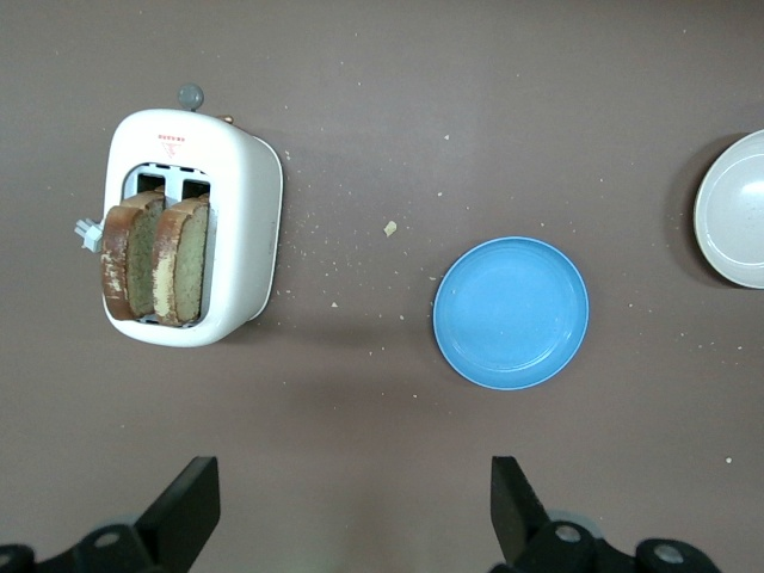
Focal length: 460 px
| the toaster compared to the blue plate, nearer | The toaster. |
| the blue plate real width | 198 mm. |
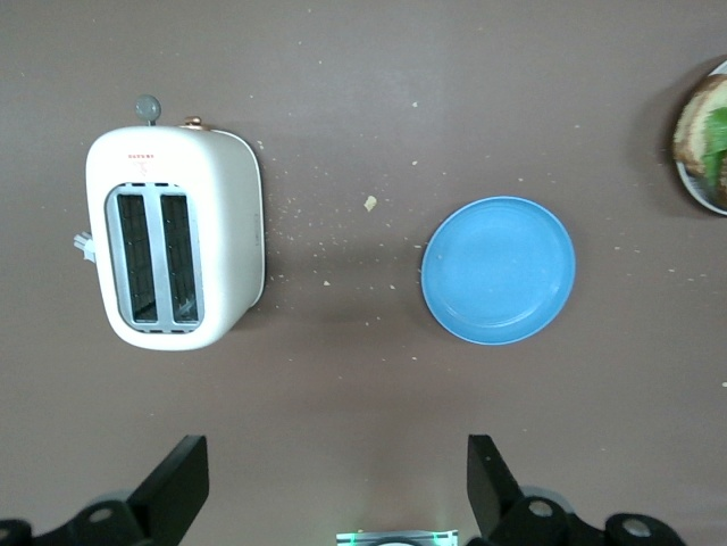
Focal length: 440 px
| the white toaster compared to the blue plate, nearer | The white toaster. |
